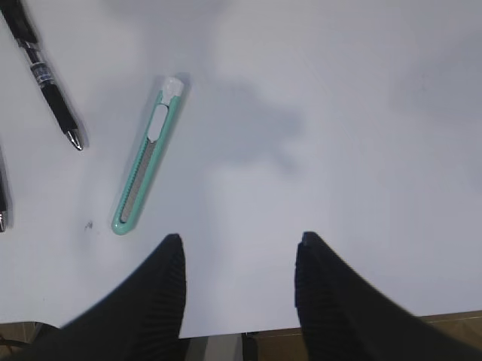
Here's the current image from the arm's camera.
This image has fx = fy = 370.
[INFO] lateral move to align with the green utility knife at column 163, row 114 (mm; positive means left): 54
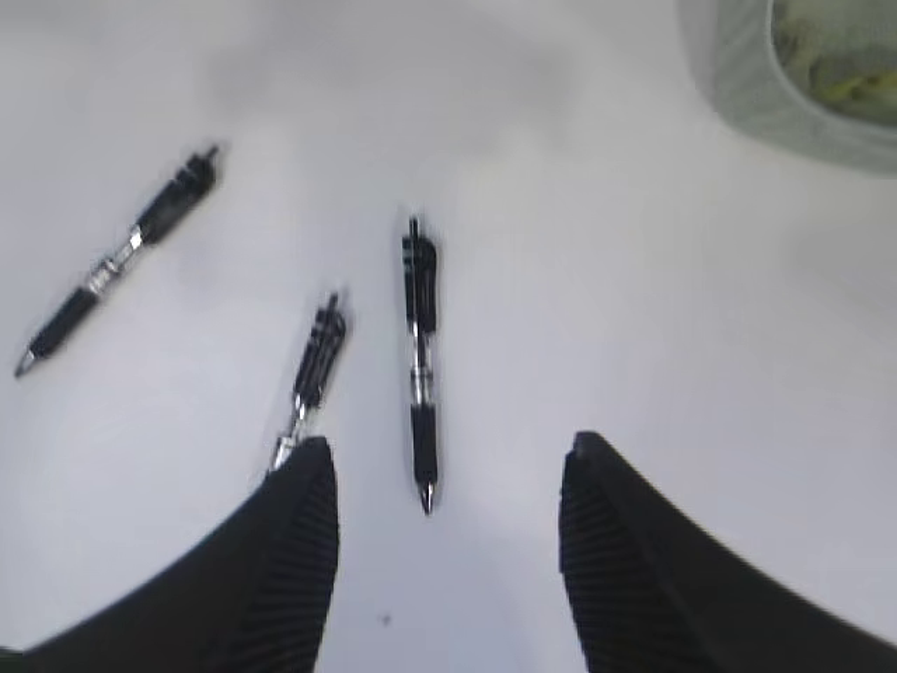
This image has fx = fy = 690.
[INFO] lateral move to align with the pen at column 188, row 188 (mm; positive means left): 116
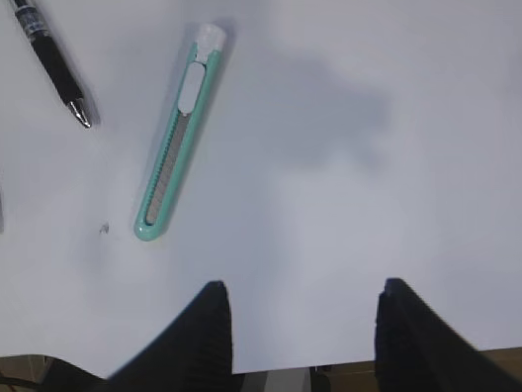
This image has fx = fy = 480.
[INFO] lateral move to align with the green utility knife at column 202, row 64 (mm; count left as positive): 51
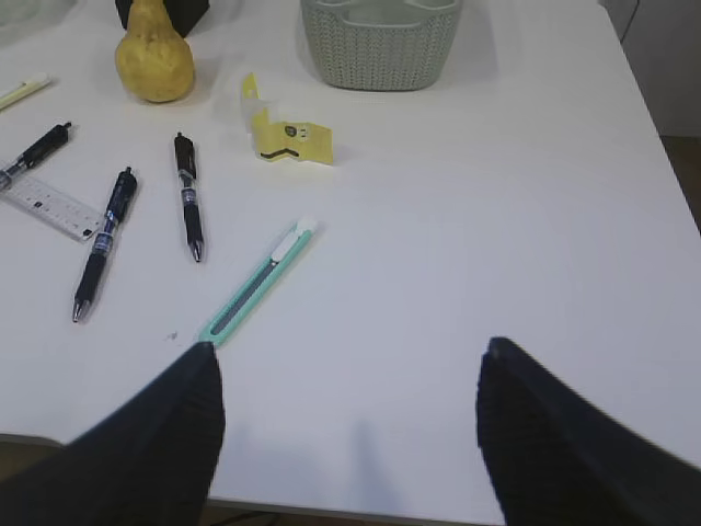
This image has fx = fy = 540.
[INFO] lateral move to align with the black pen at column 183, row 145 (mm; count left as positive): 137
